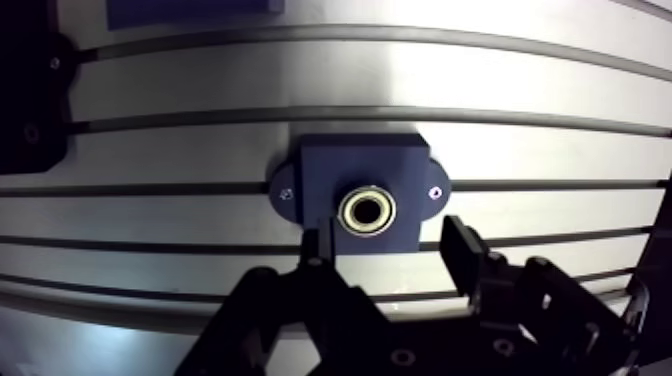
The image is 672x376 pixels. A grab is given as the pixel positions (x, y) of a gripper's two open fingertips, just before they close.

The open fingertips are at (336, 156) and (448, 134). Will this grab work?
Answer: No

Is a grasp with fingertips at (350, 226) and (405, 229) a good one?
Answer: No

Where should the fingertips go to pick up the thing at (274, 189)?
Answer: [[340, 247], [359, 122]]

